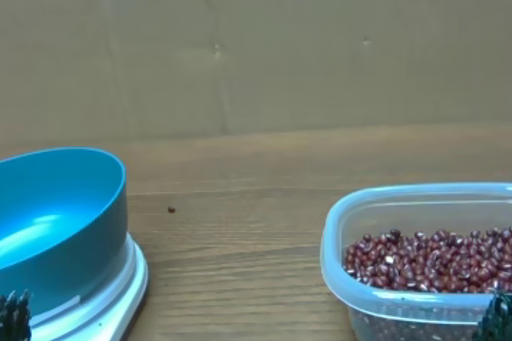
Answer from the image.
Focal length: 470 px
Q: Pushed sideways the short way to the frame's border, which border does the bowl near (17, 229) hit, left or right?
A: left
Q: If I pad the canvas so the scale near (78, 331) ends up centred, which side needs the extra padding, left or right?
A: left
